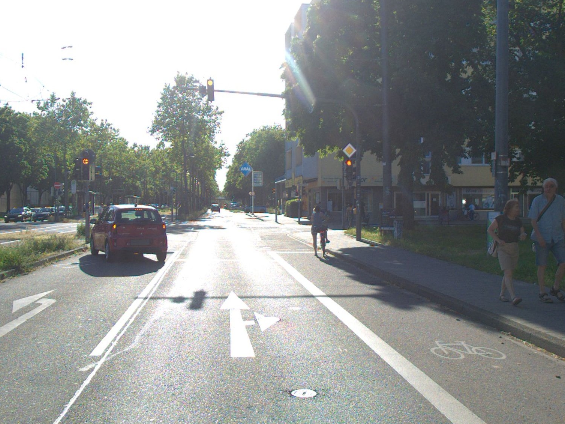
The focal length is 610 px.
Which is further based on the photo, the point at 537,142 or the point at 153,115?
the point at 153,115

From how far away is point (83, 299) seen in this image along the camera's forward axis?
10012mm

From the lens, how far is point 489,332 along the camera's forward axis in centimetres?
775

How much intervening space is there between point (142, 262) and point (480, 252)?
363 inches

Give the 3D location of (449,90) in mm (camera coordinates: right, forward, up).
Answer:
(6931, 25201, 4805)

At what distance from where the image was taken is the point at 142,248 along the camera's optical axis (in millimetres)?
15988

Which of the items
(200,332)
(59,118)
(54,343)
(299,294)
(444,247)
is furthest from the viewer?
(59,118)

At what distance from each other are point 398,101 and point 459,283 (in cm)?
1796

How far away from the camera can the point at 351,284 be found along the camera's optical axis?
12.3 m

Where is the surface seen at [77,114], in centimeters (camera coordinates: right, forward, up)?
(-2032, 5942, 918)

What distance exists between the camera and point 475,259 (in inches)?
587

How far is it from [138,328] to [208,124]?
186 ft

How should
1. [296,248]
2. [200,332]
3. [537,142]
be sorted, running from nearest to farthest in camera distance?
[200,332]
[296,248]
[537,142]

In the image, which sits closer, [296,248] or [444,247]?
[444,247]

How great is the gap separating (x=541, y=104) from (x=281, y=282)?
21784mm

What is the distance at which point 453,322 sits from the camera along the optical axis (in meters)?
8.50

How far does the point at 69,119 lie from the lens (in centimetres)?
5915

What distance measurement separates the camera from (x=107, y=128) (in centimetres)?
7561

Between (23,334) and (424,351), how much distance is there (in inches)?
185

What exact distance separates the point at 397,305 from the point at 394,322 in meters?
1.39

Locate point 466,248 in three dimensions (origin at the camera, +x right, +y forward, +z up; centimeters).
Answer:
(556, 1836, -104)

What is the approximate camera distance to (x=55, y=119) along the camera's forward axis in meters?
58.6

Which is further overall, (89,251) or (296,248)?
(296,248)
